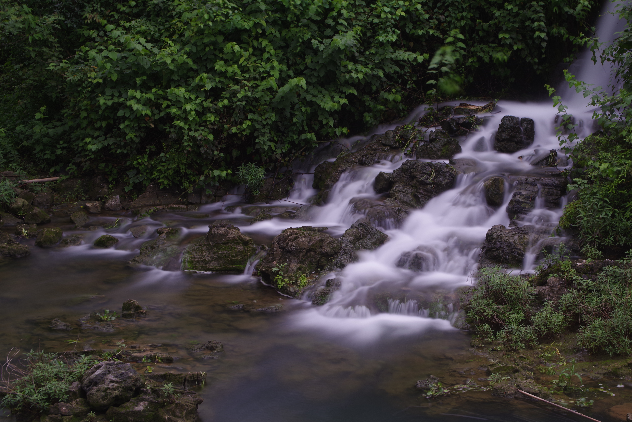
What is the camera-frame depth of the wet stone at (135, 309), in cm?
1207.1
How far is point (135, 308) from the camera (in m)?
12.01
